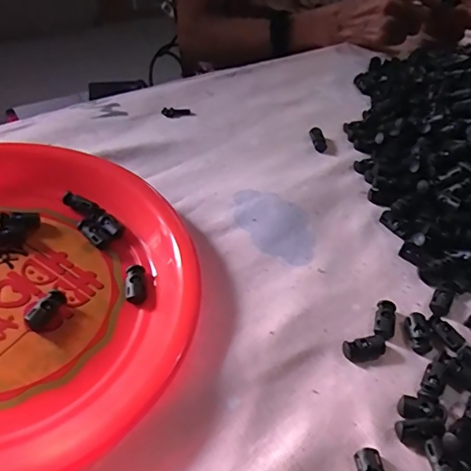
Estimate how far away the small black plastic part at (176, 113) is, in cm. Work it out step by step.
Edge pixels: (161, 113), (194, 113)
Physical size: about 3.3 cm
Apparent size = 194 - 161 = 33 px
Focal length: about 470 px
Distance = focal length * physical size / apparent size = 470 * 3.3 / 33 = 47.0 cm
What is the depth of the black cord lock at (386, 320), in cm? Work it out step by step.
Edge pixels: (388, 300), (385, 340)
Physical size: about 2.8 cm
Apparent size = sqrt((388 - 385)^2 + (340 - 300)^2) = 40 px
Distance = focal length * physical size / apparent size = 470 * 2.8 / 40 = 32.9 cm
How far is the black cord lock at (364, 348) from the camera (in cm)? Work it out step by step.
Edge pixels: (343, 353), (385, 344)
Physical size: about 2.9 cm
Apparent size = sqrt((385 - 343)^2 + (353 - 344)^2) = 43 px
Distance = focal length * physical size / apparent size = 470 * 2.9 / 43 = 31.7 cm
